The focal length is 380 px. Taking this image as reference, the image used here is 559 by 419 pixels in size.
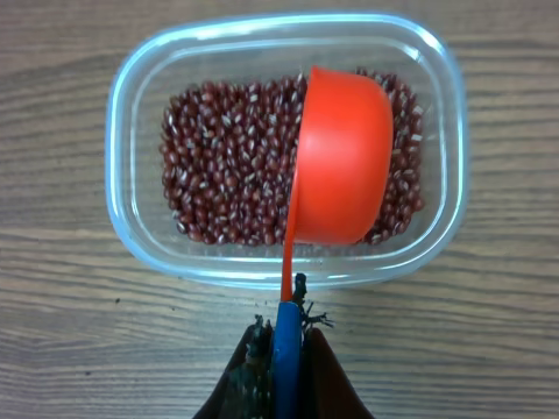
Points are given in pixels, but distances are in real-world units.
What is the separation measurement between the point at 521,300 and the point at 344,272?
126 millimetres

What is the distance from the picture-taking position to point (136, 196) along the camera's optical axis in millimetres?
181

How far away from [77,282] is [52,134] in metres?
0.101

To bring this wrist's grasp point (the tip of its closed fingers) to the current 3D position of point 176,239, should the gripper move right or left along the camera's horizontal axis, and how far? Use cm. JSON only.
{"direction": "left", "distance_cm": 5.8}

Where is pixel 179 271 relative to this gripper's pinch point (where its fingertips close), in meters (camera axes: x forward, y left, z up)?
(0.072, 0.047, 0.007)

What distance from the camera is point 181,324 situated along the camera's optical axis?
242 mm

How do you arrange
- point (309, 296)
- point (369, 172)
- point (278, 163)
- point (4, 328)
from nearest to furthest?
point (369, 172), point (278, 163), point (309, 296), point (4, 328)

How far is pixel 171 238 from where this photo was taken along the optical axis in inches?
7.65

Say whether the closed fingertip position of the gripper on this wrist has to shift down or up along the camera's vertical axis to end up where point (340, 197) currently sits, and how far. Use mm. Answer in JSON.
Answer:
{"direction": "up", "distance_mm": 38}

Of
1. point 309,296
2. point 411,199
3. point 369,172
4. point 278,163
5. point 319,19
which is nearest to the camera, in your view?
point 369,172

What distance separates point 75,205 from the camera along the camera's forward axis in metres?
0.256

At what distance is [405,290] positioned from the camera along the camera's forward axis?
22.2cm

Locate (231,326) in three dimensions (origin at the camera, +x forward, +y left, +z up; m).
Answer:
(0.237, 0.030, -0.073)

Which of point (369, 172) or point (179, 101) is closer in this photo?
point (369, 172)

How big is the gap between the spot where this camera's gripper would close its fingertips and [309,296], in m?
0.137

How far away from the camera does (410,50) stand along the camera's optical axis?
0.535ft

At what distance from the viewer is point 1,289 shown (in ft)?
0.859

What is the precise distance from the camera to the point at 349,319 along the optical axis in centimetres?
22.6

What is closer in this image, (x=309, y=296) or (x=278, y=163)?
(x=278, y=163)

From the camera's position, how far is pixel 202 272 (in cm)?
16.6

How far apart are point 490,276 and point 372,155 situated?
0.483 feet

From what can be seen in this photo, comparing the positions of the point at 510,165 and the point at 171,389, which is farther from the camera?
the point at 171,389

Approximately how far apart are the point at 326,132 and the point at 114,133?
0.106 meters

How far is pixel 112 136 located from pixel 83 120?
106 mm

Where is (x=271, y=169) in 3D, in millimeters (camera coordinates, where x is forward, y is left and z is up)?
(210, 4, 22)

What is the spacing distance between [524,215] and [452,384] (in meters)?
0.107

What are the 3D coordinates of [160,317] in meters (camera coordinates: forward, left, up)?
(0.244, 0.076, -0.069)
